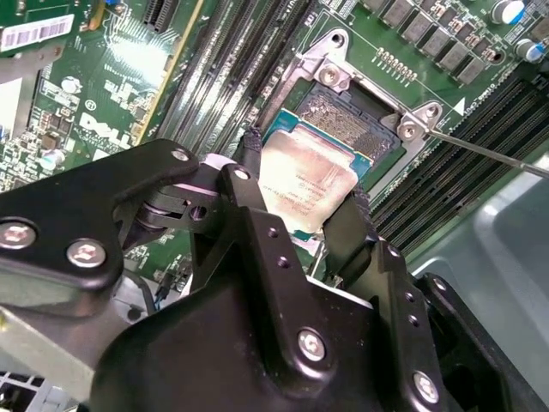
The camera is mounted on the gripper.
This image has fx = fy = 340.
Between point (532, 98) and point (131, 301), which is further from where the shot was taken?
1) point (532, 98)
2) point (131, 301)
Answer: 2) point (131, 301)
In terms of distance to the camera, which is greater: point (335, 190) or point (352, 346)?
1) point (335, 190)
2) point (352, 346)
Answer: 1) point (335, 190)
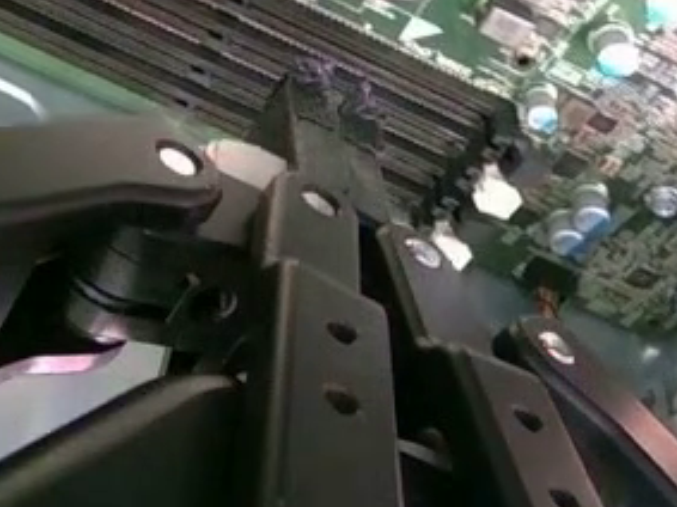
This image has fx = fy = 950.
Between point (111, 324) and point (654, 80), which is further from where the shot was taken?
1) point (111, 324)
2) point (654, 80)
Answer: 2) point (654, 80)
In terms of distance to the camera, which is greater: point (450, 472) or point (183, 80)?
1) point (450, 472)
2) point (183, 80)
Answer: 2) point (183, 80)
